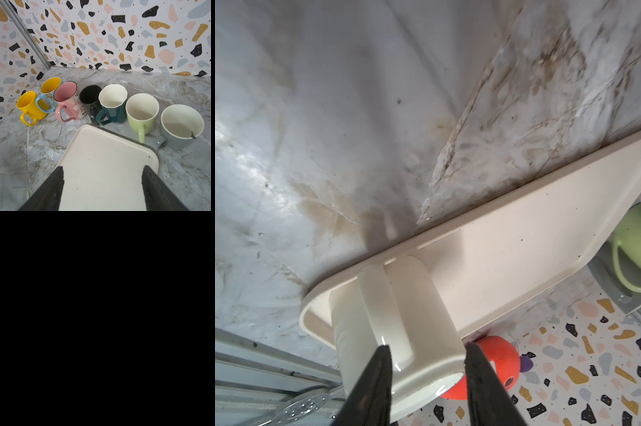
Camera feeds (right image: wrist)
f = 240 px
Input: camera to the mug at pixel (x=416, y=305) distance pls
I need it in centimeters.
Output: Depth: 15.5 centimeters.
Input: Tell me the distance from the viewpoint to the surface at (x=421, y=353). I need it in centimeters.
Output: The depth is 13.5 centimeters.
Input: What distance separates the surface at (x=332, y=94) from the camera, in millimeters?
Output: That's 100 millimeters.
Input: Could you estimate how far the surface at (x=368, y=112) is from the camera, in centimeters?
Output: I'd estimate 11.1 centimeters.
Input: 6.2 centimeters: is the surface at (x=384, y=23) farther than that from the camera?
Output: Yes
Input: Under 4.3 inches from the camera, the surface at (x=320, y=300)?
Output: No
